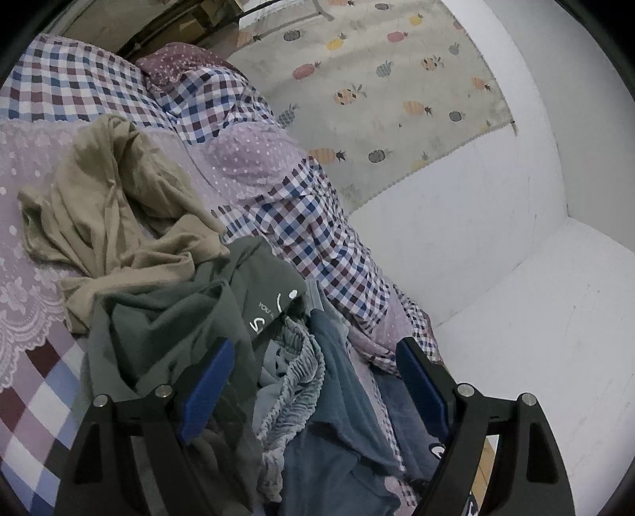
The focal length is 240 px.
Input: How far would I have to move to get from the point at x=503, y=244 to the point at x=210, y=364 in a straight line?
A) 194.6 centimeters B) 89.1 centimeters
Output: A
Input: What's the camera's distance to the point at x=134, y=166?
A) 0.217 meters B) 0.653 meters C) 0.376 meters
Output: A
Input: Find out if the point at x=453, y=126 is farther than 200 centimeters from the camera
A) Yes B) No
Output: B
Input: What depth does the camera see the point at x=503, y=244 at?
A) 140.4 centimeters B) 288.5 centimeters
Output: A
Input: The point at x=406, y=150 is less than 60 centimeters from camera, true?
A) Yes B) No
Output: B
